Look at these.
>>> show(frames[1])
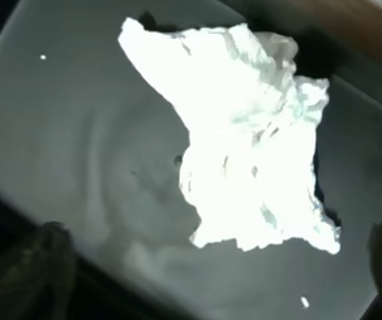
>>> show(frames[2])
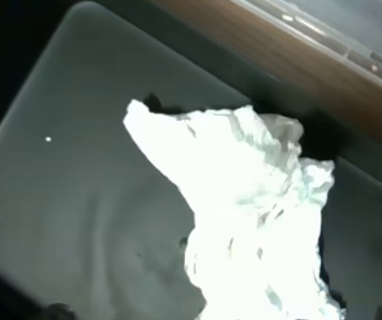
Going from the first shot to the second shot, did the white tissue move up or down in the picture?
down
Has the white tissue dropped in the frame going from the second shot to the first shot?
no
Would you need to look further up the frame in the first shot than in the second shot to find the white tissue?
yes
